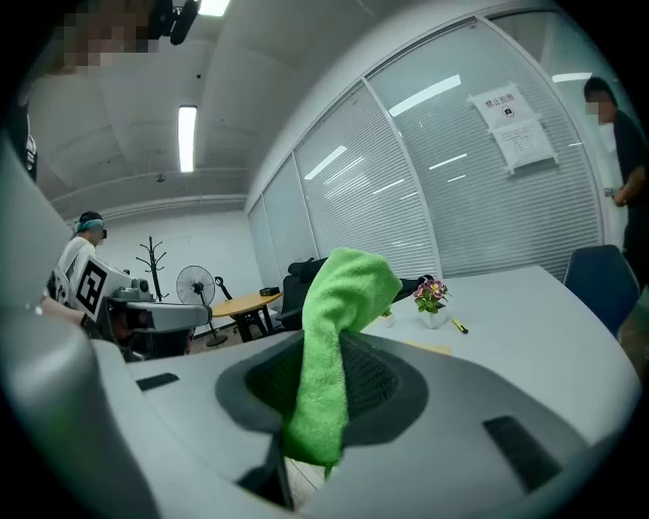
Q1. Distance of the cloth at (330,355) from the lens?
A1. approximately 0.09 meters

Q2. Check if the point at (219,288) is closer to camera than the point at (405,307).
A2. no

Q3. Which one is farther, camera-wise: the point at (195,245) or the point at (421,287)?
A3. the point at (195,245)

Q4. How far into the scene is the point at (257,232), counting from the camera?
A4. approximately 2.95 meters

Q5. How far does the point at (363,163) lie from the point of view of this shot?
A5. approximately 1.04 meters

Q6. Is distance camera to the point at (355,209) smaller than 0.6 meters?
A6. no

Q7. how far between the cloth at (330,355) and the point at (355,209)
A7. approximately 1.20 meters

Q8. In three-dimensional space, how far apart are the point at (195,245) and the point at (257,232)?
A8. approximately 1.39 meters

